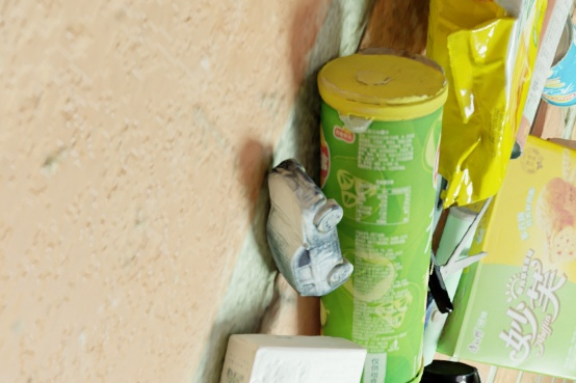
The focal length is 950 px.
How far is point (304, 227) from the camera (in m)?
0.493
